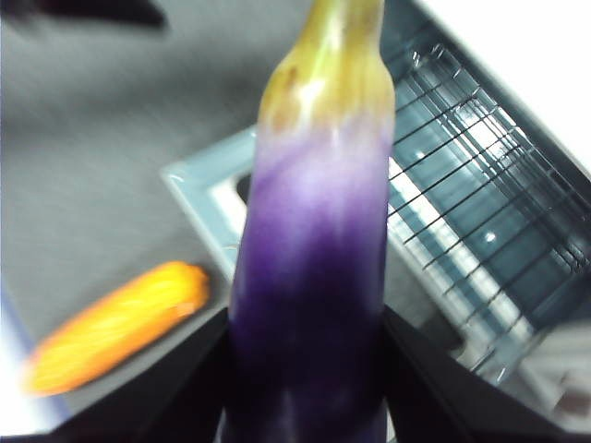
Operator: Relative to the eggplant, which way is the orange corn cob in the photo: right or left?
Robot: left
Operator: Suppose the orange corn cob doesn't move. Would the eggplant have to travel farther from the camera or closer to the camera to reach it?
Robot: farther
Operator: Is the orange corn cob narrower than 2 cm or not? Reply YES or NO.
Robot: NO
